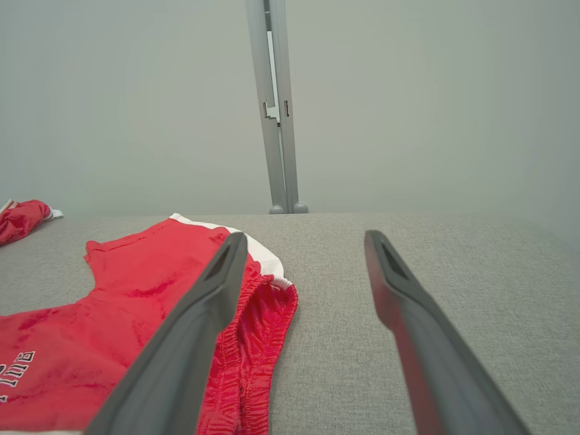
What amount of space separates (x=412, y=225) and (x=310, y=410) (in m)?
0.282

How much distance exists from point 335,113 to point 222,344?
56.2 centimetres

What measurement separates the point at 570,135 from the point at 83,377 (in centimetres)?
91.3

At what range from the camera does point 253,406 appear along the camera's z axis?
0.190 metres

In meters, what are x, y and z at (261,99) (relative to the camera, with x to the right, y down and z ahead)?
(-0.061, -0.261, 0.656)

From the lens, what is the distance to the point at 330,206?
0.766 m

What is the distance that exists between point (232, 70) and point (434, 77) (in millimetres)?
422

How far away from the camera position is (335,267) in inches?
12.81

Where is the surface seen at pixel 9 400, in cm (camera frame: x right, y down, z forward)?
(-20.9, 13.7, 21.4)

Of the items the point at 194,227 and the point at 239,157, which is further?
the point at 239,157

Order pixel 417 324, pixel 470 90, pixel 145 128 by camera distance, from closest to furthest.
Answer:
pixel 417 324 → pixel 470 90 → pixel 145 128

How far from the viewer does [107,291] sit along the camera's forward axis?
0.302 metres

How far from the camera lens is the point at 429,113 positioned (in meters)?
0.634

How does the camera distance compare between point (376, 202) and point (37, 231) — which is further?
point (376, 202)

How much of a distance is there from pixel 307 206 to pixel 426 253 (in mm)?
453

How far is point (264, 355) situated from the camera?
8.88 inches

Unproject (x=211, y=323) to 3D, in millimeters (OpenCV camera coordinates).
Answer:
(-20, 27, 76)

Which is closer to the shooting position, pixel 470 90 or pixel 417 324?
pixel 417 324

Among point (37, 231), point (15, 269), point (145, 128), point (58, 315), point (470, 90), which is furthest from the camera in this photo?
point (145, 128)

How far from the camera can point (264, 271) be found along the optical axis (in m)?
0.294

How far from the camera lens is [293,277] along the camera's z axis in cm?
31.4

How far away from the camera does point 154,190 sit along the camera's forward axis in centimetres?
78.3

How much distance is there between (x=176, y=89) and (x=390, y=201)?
0.566 m
